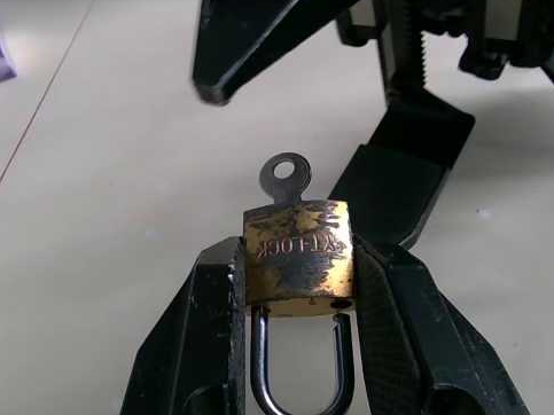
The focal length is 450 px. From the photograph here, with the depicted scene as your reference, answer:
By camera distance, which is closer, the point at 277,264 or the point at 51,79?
the point at 277,264

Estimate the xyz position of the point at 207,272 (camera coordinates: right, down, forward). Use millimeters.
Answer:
(-12, 11, 78)

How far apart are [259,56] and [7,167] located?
254 mm

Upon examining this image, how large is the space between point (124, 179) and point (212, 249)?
0.611ft

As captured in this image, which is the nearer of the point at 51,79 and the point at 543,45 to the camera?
the point at 543,45

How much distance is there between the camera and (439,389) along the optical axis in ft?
0.191

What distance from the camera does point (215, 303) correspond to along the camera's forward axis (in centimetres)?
7.0

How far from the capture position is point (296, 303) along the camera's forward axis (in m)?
0.092

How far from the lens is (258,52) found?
0.241ft

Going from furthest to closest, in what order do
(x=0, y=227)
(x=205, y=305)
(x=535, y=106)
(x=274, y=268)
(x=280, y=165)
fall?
(x=535, y=106) > (x=0, y=227) > (x=280, y=165) > (x=274, y=268) > (x=205, y=305)

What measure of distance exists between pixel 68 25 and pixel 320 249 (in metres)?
0.398

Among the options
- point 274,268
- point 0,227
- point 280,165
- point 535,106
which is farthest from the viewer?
point 535,106

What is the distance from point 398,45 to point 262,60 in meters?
0.077

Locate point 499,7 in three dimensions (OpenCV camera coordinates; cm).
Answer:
(5.2, -4.7, 10.9)

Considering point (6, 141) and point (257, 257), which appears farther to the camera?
point (6, 141)

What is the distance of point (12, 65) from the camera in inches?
13.09

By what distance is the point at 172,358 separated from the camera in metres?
0.063

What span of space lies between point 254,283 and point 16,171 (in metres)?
0.234

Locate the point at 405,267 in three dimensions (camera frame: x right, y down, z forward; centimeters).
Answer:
(2.2, 1.0, 7.7)

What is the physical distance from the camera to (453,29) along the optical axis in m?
0.124

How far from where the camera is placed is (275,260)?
0.303 feet

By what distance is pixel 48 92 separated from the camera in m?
0.324
